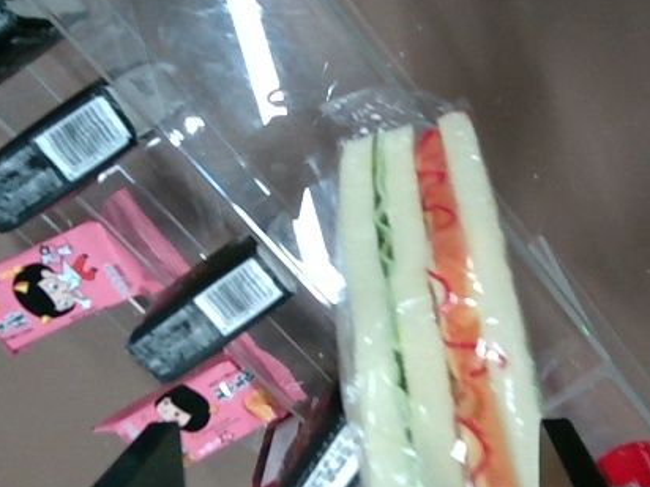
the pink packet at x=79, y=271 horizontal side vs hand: left
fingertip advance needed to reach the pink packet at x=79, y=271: 17 centimetres
